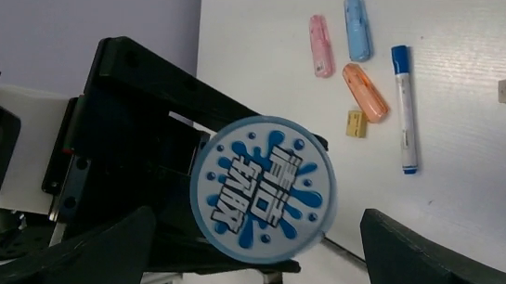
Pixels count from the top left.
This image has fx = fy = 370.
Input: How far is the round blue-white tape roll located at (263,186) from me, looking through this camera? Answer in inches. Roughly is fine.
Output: 6 in
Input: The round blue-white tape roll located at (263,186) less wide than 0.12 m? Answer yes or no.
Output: yes
